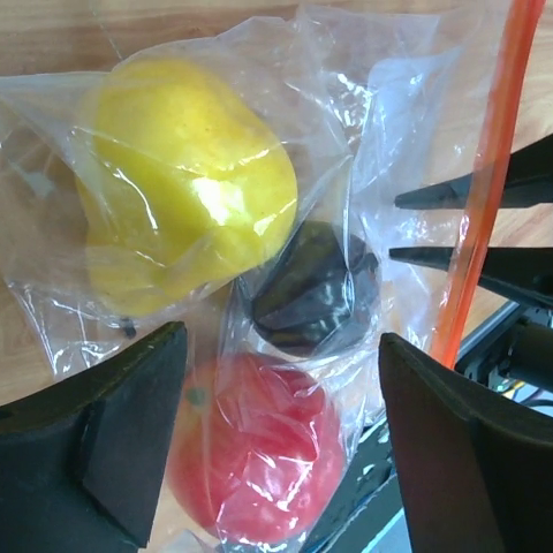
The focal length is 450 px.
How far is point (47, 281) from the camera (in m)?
0.167
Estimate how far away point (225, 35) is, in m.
0.187
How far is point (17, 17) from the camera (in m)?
0.141
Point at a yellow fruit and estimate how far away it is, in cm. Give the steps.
Pixel: (187, 179)
Edge pixels: (171, 58), (199, 286)
Size in the image = sqrt((199 - 171)^2 + (286 - 58)^2) = 230 px
Physical size: about 7.2 cm
Distance from the camera = focal length * physical size / size in the image = 450 * 7.2 / 230 = 14.1 cm
